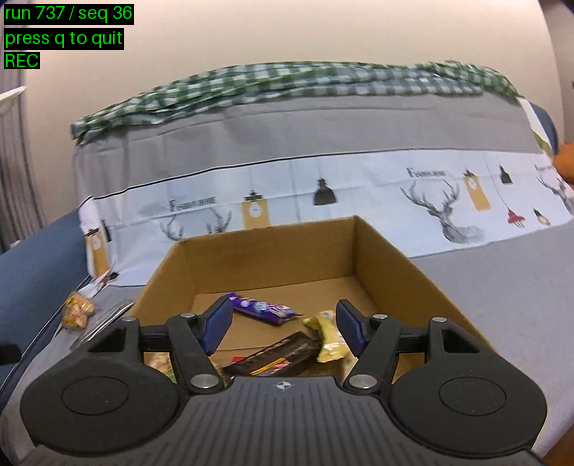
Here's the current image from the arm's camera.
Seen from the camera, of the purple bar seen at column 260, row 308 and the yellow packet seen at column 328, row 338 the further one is the purple bar.
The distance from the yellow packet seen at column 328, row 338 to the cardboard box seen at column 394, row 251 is 0.125 m.
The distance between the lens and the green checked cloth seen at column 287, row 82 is 0.613 m.
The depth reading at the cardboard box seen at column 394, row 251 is 0.290 m.
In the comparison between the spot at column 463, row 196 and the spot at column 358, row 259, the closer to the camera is the spot at column 358, row 259.
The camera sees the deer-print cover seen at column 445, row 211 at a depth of 0.597 m.
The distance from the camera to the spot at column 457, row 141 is 0.647 m.
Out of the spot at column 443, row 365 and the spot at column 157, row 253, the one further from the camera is the spot at column 157, row 253.
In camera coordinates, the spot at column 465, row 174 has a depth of 0.628 m.
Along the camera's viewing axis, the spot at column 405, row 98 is 0.644 m out.
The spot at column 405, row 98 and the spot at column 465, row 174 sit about 0.281 m from each other.
